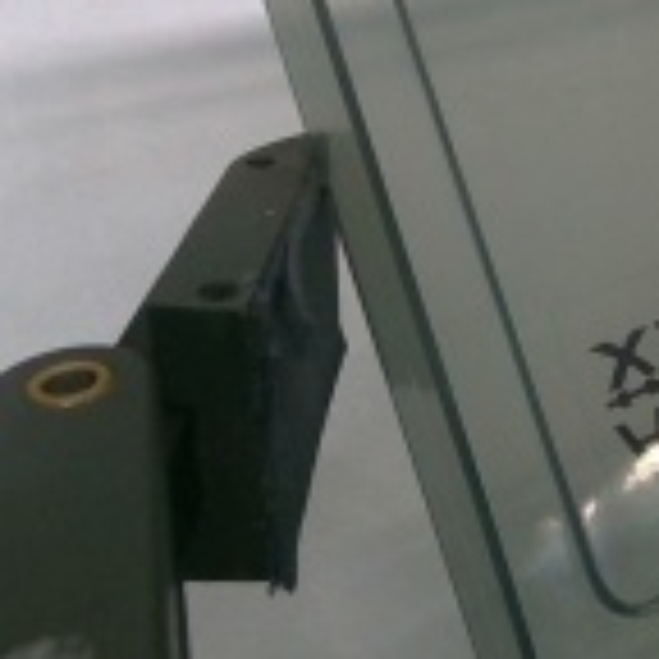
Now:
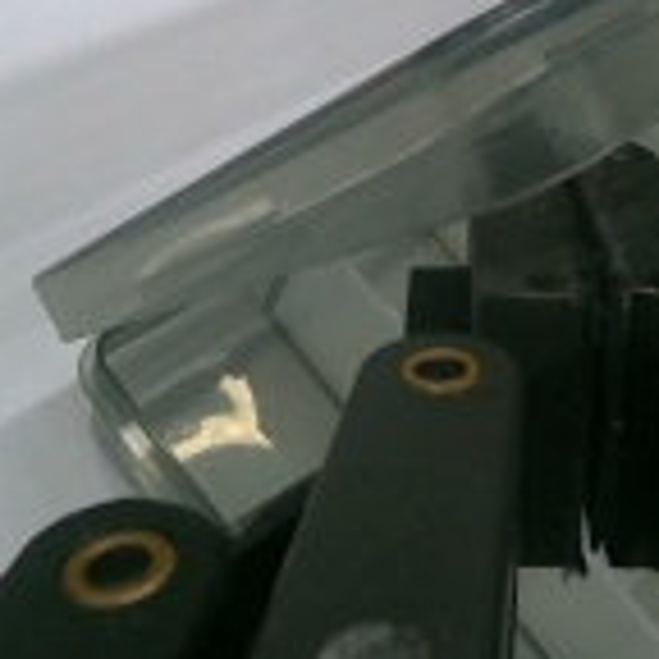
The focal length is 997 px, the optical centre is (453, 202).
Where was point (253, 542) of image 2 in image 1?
on the gripper
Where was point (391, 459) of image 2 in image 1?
on the gripper
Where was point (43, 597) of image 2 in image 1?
on the gripper
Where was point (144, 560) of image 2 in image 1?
on the gripper
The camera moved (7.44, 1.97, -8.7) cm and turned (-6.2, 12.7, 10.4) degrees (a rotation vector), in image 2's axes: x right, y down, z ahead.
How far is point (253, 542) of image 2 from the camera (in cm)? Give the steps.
In image 1: it moves with the camera, so can't triangulate
Depth ≈ 6.4 cm
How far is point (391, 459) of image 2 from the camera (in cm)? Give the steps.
In image 1: it moves with the camera, so can't triangulate
Depth ≈ 6.6 cm
